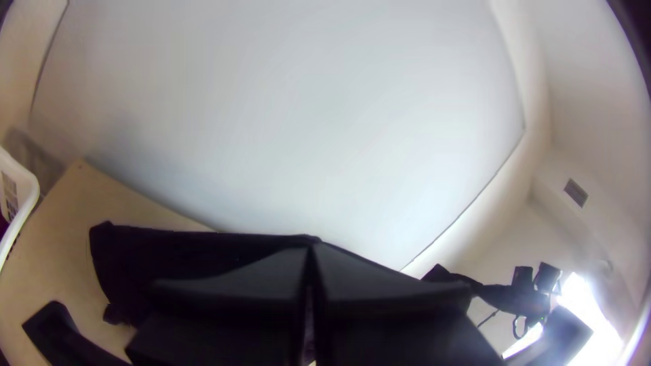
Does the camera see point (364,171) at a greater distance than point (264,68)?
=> yes
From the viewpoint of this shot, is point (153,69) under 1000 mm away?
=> yes
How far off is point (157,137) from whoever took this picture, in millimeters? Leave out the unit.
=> 519
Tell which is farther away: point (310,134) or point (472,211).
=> point (472,211)
